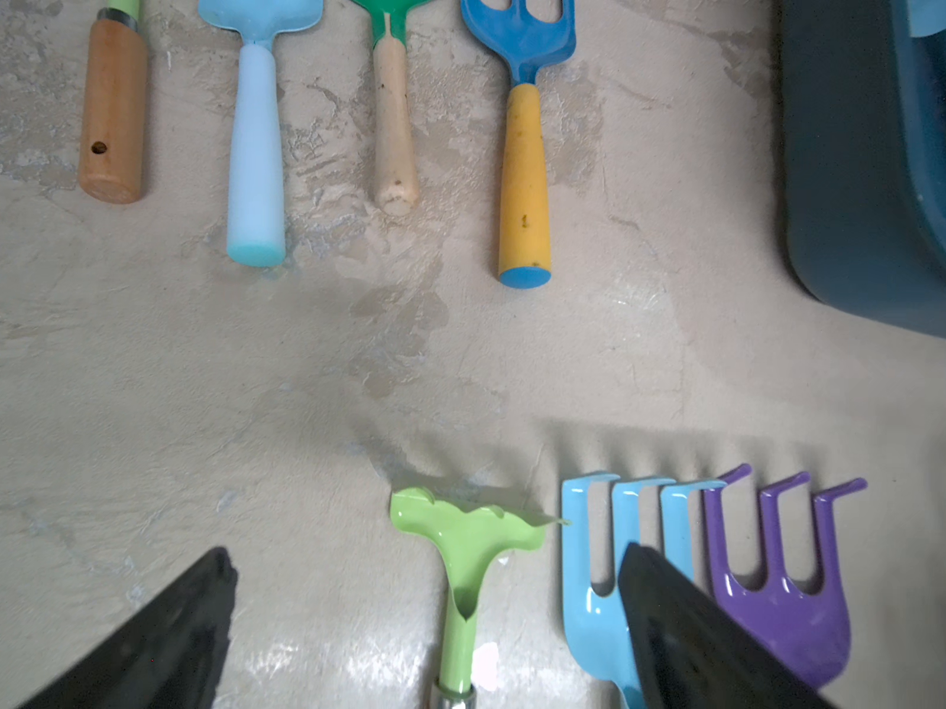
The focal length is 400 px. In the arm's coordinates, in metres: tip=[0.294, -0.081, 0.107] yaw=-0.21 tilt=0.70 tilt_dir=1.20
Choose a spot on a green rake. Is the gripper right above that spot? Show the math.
Green rake: at (468, 533)
Spot straight below the gripper: (411, 508)
Offset right in the image ≈ 0.026 m
Offset up in the image ≈ -0.011 m
Image right, in the arm's axes = (cos(yaw), sin(yaw)) = (cos(-0.21), sin(-0.21)) = (0.978, -0.208)
Image up, in the arm's axes = (-sin(yaw), cos(yaw)) = (0.208, 0.978)
Move = offset right · image right + offset up · image up = 0.026 · (0.978, -0.208) + (-0.011) · (0.208, 0.978) = (0.023, -0.016) m
Goal = tip + move = (0.294, -0.081) + (0.023, -0.016) = (0.317, -0.097) m
Length of the move = √(0.023² + (-0.016)²) = 0.028 m
Lined up (within 0.02 m)? 0.028 ≥ 0.02, so no
